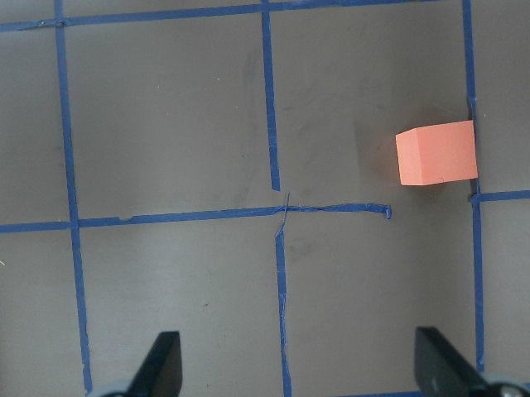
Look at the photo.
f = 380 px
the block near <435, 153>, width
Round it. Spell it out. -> Three inches.
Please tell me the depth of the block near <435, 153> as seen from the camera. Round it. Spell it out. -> Sixteen inches.
